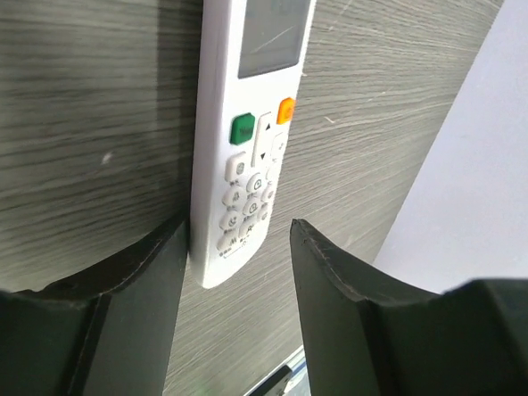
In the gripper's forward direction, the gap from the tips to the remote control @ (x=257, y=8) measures 2.2 centimeters.
